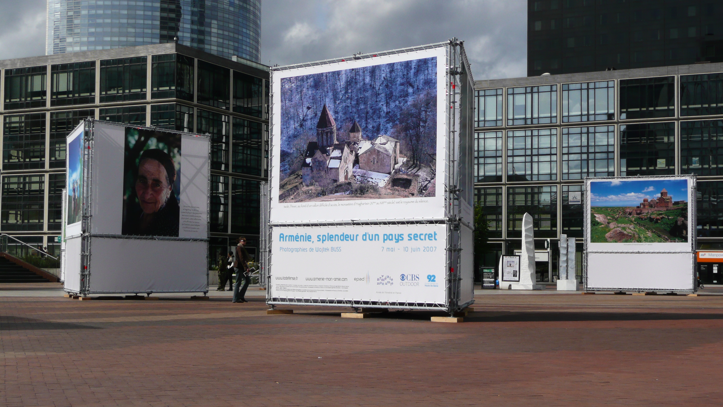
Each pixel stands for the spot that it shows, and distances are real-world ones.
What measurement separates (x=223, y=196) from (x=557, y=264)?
106ft

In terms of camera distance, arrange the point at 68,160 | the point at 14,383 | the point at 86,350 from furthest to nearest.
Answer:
the point at 68,160 → the point at 86,350 → the point at 14,383

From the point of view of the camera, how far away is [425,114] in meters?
16.2

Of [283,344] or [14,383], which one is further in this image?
[283,344]

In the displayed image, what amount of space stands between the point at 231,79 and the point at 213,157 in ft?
24.7

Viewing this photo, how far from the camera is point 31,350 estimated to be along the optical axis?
10.0 m

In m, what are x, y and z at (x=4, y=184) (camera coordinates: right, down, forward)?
(-33.04, -1.78, 76.88)

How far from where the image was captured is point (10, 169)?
76562 millimetres

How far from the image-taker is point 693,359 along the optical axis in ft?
32.5

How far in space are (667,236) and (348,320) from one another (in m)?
22.9

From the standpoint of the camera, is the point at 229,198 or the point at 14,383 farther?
the point at 229,198

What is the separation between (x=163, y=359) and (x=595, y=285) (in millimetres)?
29492

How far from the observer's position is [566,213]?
7906 cm

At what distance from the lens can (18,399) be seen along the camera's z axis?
256 inches

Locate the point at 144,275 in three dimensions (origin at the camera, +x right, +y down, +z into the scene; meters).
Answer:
(-6.32, 2.10, 24.22)

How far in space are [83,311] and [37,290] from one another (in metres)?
15.7

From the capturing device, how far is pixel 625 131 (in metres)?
77.4

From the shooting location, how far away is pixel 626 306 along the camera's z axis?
79.1 ft

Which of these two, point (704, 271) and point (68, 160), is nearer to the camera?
point (68, 160)

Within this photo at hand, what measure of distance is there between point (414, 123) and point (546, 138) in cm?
6576

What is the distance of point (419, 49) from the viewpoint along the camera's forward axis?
53.8 feet

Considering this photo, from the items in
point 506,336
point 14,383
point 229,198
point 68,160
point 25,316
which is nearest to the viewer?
point 14,383

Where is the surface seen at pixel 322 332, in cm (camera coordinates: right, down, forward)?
(-61, 203, 1300)
